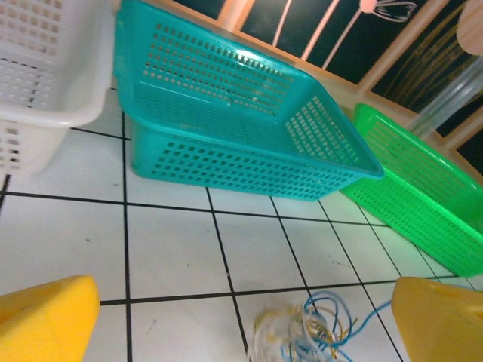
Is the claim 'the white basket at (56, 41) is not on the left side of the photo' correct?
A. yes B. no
B.
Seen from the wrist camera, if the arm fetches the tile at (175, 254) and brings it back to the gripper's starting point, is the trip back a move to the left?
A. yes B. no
B.
